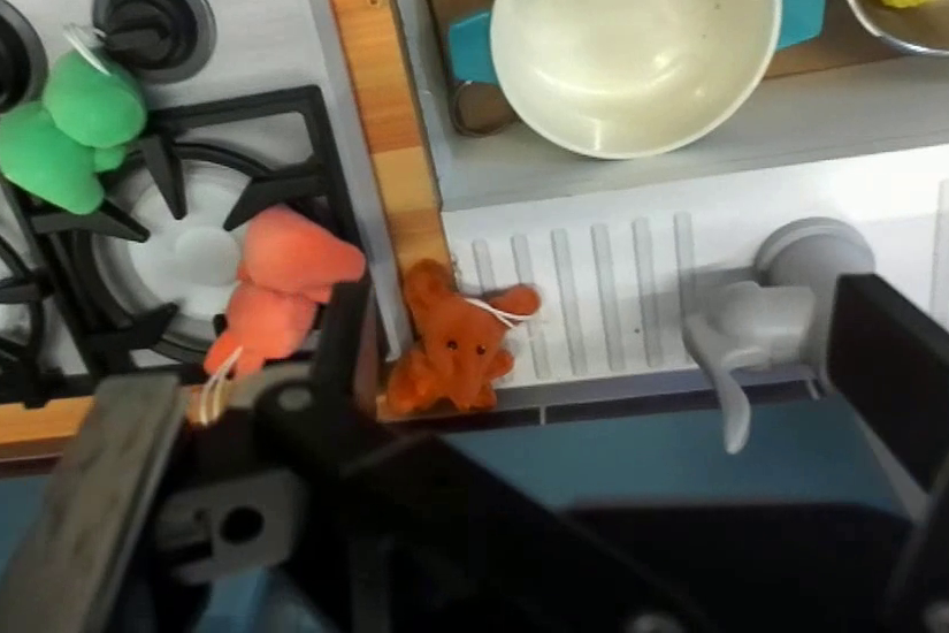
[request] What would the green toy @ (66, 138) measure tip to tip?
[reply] 0.06 m
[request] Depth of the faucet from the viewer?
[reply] 0.36 m
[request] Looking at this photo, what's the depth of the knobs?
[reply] 0.32 m
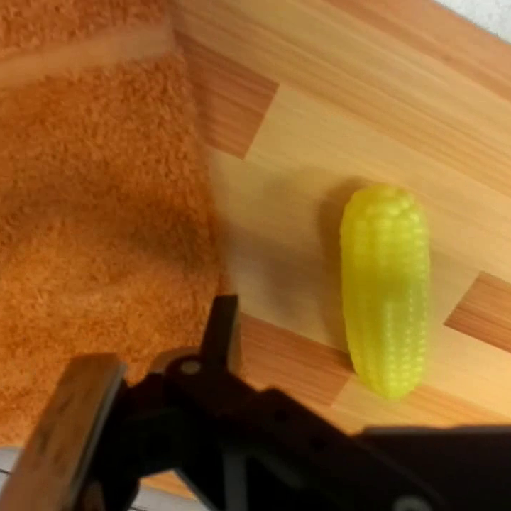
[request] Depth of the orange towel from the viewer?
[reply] 0.18 m
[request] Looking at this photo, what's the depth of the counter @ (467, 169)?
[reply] 0.21 m
